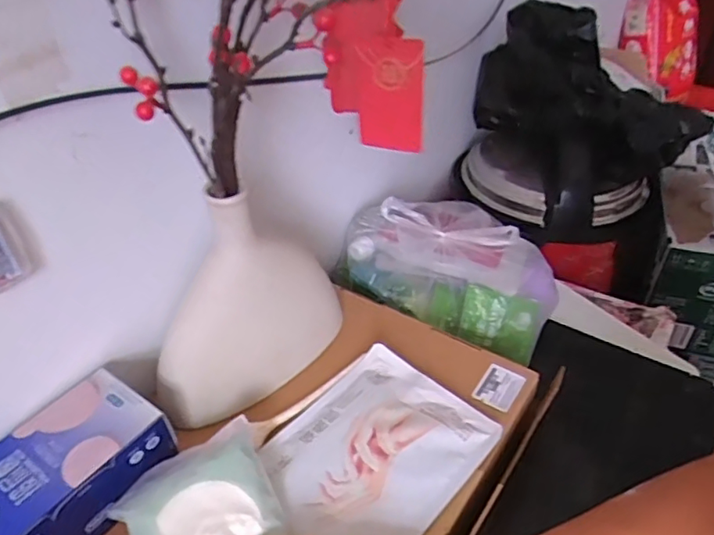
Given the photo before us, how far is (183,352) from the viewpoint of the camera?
1.296ft

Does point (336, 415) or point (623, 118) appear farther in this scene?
point (623, 118)

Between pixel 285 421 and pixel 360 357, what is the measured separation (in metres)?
0.084

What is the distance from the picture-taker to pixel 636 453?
1.631 ft

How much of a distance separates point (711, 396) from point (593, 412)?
0.111 metres

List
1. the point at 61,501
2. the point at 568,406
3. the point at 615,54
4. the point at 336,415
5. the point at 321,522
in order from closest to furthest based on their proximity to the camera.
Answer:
the point at 61,501 → the point at 321,522 → the point at 336,415 → the point at 568,406 → the point at 615,54

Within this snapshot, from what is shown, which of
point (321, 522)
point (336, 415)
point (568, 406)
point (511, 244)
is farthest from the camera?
point (511, 244)

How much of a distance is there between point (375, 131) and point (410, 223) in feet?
0.832

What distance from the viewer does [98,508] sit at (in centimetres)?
35.8

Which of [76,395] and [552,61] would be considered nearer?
[76,395]

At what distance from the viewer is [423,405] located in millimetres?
432

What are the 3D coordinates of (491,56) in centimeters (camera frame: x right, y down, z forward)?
(17.9, -28.1, 74.3)

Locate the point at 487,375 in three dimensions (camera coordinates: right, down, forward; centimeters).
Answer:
(10.8, 9.0, 46.2)

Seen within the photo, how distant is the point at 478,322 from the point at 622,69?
23.86 inches

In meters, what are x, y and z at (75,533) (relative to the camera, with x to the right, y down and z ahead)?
(-0.175, 0.166, 0.347)

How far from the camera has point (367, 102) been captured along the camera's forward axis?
1.124 ft

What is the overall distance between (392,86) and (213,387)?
24.8 centimetres

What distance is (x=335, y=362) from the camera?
19.46 inches

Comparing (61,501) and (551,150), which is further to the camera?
(551,150)

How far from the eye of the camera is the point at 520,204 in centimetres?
70.4

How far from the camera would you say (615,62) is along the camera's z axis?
2.933 ft

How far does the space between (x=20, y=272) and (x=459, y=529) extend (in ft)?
1.035

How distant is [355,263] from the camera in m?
0.584
